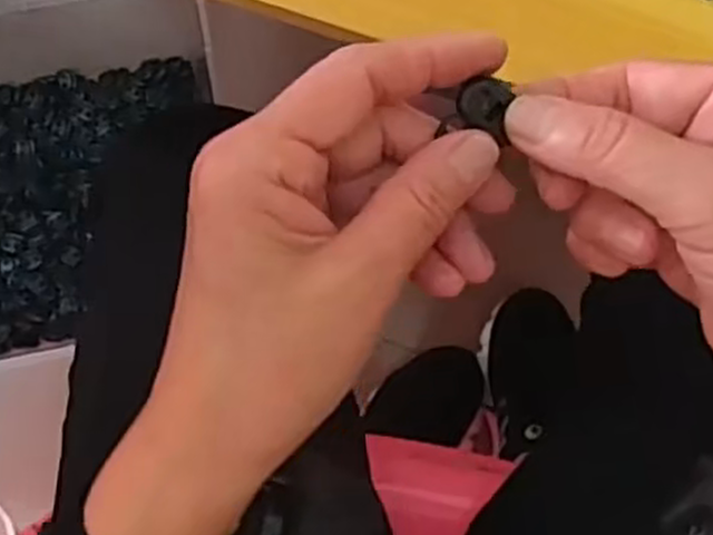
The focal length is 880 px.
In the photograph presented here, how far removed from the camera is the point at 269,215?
0.227 meters

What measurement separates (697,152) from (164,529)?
0.167m

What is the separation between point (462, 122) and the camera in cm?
25.3

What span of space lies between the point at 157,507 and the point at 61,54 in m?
0.694

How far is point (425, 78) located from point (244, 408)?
10.2cm

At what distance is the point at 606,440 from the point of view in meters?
0.698

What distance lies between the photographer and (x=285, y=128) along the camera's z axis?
0.753 feet

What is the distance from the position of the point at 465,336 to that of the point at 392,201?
60.3 centimetres

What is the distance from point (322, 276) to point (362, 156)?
1.81 inches

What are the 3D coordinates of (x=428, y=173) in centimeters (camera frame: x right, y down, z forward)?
(1.9, -2.6, 24.2)

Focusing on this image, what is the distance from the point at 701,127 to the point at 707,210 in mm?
42

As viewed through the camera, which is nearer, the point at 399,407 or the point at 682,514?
the point at 682,514

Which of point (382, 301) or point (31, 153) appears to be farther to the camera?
point (31, 153)

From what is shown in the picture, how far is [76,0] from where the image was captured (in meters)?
0.818

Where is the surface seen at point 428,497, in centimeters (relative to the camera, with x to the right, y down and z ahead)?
(4.1, 13.4, 53.1)

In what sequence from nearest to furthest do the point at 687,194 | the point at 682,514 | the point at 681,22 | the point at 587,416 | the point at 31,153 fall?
the point at 687,194, the point at 682,514, the point at 681,22, the point at 587,416, the point at 31,153

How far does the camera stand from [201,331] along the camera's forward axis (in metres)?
0.231

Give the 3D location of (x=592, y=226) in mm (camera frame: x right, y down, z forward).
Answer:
(69, -12, 262)

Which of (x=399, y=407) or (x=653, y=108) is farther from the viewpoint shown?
(x=399, y=407)

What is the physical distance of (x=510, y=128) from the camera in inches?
9.73

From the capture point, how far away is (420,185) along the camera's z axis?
0.240 metres

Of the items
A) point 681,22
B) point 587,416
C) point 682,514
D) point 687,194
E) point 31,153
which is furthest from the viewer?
point 31,153

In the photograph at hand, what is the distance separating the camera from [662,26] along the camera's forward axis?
14.12 inches
